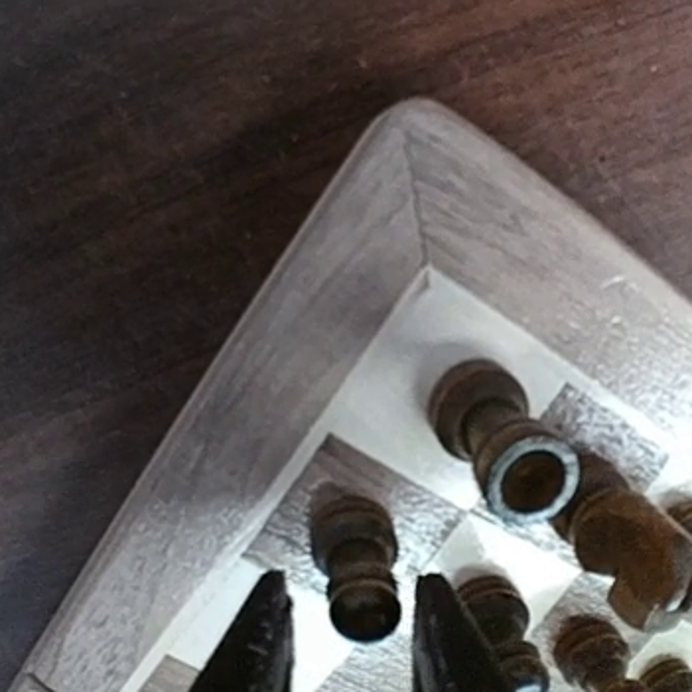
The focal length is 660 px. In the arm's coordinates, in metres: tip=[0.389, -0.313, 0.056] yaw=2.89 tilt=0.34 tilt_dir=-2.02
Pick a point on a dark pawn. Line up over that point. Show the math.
Dark pawn: at (353, 535)
Going straight down, the gripper lands at: (354, 603)
Error right in the picture ≈ 0.000 m
Error up in the picture ≈ 0.008 m
Picture right, in the arm's axes = (cos(yaw), sin(yaw)) = (cos(2.89), sin(2.89)) = (-0.969, 0.249)
Picture up, in the arm's axes = (-sin(yaw), cos(yaw)) = (-0.249, -0.969)
Move = error right × picture right + error up × picture up = 0.000 × (-0.969, 0.249) + 0.008 × (-0.249, -0.969) = (-0.002, -0.008) m
New position = tip + move = (0.389, -0.313) + (-0.002, -0.008) = (0.387, -0.321) m
Length of the move = √((-0.002)² + (-0.008)²) = 0.008 m
Lined up already (within 0.02 m)? 0.008 < 0.02, so yes
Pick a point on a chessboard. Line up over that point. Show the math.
Chessboard: at (440, 257)
Going straight down, the gripper lands at: (354, 603)
Error right in the picture ≈ 0.014 m
Error up in the picture ≈ 0.052 m
Picture right, in the arm's axes = (cos(yaw), sin(yaw)) = (cos(2.89), sin(2.89)) = (-0.969, 0.249)
Picture up, in the arm's axes = (-sin(yaw), cos(yaw)) = (-0.249, -0.969)
Move = error right × picture right + error up × picture up = 0.014 × (-0.969, 0.249) + 0.052 × (-0.249, -0.969) = (-0.027, -0.047) m
New position = tip + move = (0.389, -0.313) + (-0.027, -0.047) = (0.362, -0.360) m
Length of the move = √((-0.027)² + (-0.047)²) = 0.054 m
Lined up already (within 0.02 m)? 0.054 ≥ 0.02, so no
